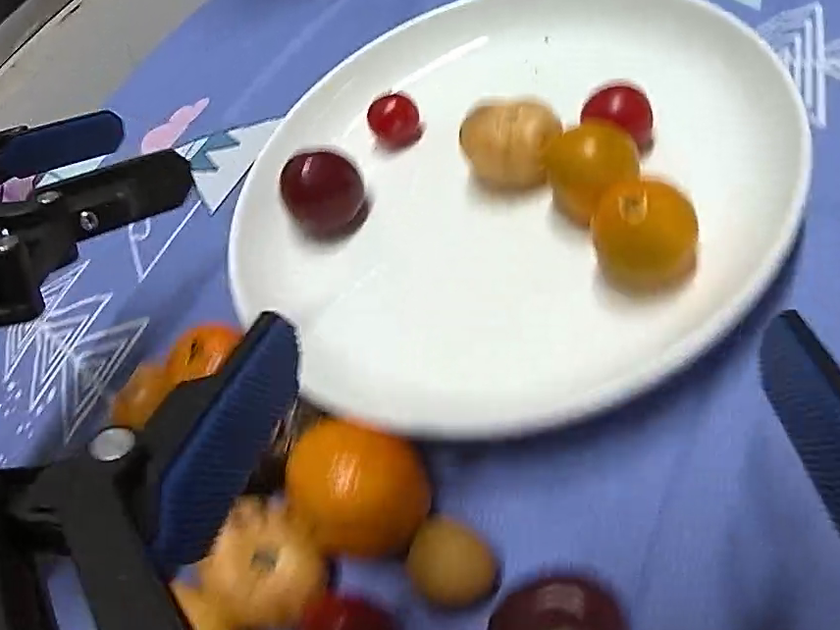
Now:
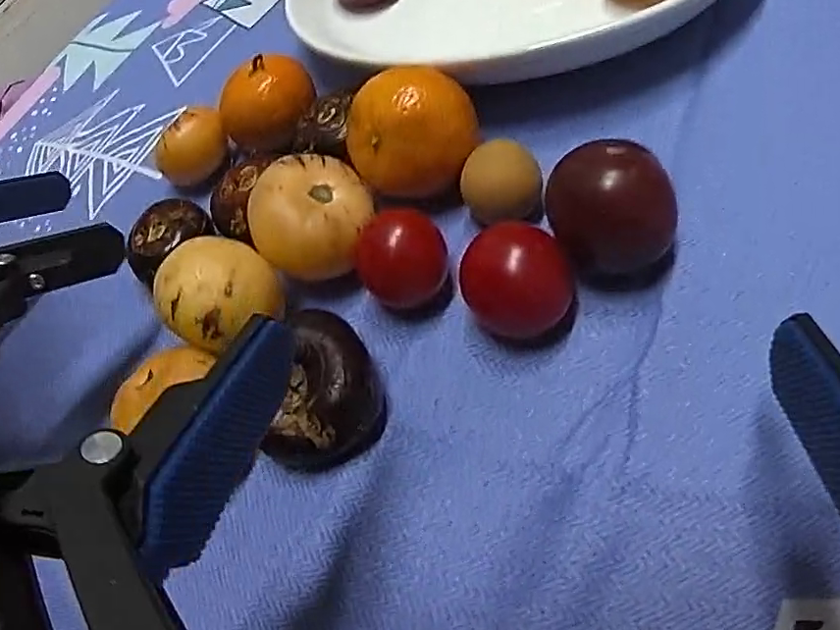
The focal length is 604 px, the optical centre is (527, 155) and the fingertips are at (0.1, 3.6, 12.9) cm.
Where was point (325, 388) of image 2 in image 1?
out of view
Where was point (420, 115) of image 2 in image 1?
[356, 501]
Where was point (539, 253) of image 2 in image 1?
out of view
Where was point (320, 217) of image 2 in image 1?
[264, 593]
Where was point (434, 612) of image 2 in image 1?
out of view
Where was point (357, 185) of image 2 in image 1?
[301, 549]
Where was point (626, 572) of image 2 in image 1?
out of view
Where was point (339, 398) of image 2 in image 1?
out of view
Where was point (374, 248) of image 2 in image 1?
out of view
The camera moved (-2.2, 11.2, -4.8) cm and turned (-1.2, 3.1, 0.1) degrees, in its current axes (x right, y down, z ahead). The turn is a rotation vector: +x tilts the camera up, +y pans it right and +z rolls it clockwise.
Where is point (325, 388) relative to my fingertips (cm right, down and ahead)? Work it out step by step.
In image 1: out of view, so can't triangulate
Estimated depth ≈ 14.8 cm
Right of the camera ≈ -5.4 cm
Down from the camera ≈ 6.3 cm
Offset = (right, down, depth) − fingertips = (-5.4, 6.3, 14.8) − (0.1, 3.6, 12.9) = (-5.5, 2.7, 1.9) cm
Would the fingertips close on that exact spot? no
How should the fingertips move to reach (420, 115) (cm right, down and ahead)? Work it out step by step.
In image 1: (356, 501)
Lens distortion: too large to triangulate
Estimated depth ≈ 19.4 cm
Right of the camera = (x − centre x) × depth / focal length = (420 − 527) × 19.4 / 604 = -3.4 cm
Down from the camera = (y − centre y) × depth / focal length = (115 − 155) × 19.4 / 604 = -1.3 cm
Offset = (right, down, depth) − fingertips = (-3.4, -1.3, 19.4) − (0.1, 3.6, 12.9) = (-3.5, -4.9, 6.5) cm
Would the fingertips close on that exact spot? no
